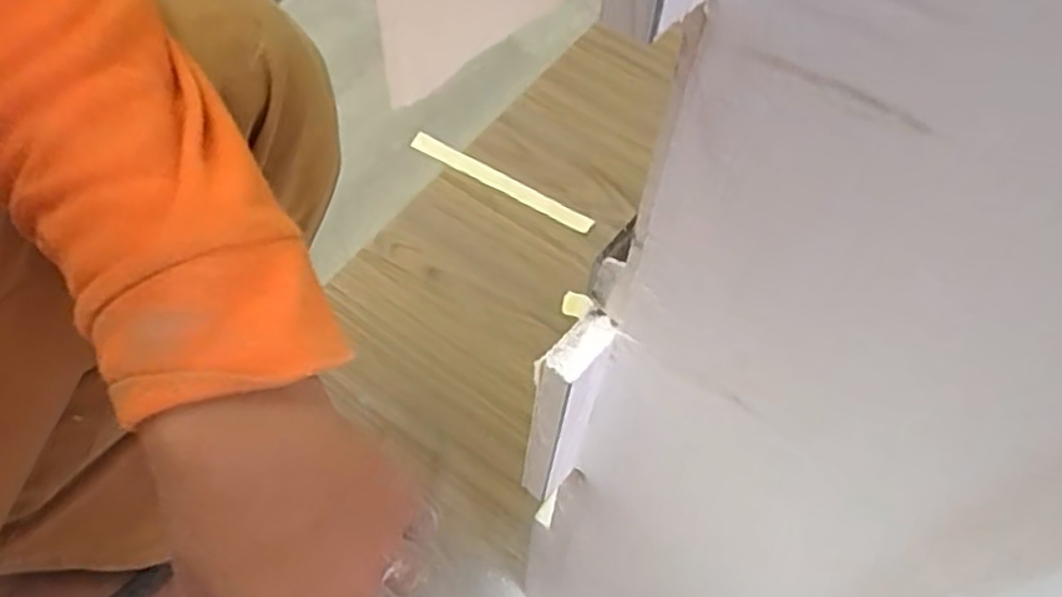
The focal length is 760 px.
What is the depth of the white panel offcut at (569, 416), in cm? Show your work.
Endpoints: (596, 309), (536, 500)
Physical span ≈ 6.5 cm
Apparent span = √((596 - 536)² + (500 - 309)²) = 200 px
Distance = focal length × physical span / apparent span = 760 × 6.5 / 200 = 24.7 cm
